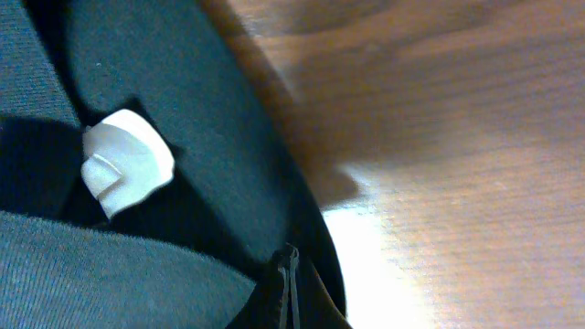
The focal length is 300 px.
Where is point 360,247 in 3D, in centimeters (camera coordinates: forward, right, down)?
(12.6, 3.0, 3.6)

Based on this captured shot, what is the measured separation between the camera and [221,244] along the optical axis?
106 millimetres

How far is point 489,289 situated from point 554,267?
2.5 centimetres

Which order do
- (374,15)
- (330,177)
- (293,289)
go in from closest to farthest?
(293,289) < (374,15) < (330,177)

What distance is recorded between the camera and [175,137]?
0.100m

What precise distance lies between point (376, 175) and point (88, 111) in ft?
0.336

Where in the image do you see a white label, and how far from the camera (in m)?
(123, 164), 0.097 m

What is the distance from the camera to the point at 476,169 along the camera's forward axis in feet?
0.348

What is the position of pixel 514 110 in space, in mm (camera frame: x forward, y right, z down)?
(97, 74, -17)

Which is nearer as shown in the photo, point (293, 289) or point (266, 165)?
point (293, 289)

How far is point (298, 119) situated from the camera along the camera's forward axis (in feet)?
0.357

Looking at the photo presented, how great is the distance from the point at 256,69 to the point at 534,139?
3.85 inches

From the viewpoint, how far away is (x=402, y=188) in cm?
11.3

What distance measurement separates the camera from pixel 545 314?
4.92 inches

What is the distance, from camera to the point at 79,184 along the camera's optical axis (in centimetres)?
9.4

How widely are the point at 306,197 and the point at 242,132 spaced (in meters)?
0.032

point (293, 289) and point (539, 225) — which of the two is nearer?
point (293, 289)

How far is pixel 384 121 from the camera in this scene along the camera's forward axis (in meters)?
0.104
